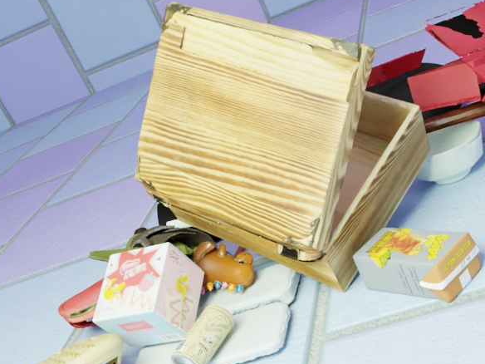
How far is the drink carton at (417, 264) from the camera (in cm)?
84.8
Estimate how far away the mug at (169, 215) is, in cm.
117.4
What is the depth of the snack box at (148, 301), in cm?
91.9
